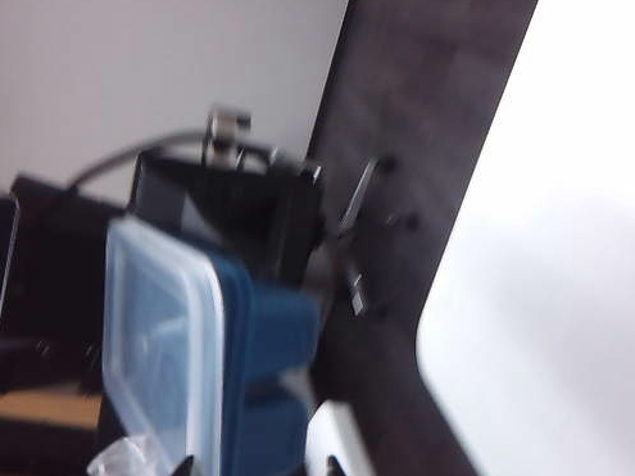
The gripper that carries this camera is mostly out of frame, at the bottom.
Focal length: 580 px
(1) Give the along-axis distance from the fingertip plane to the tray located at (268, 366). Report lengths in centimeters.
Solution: 4.1
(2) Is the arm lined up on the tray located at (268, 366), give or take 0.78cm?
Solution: No
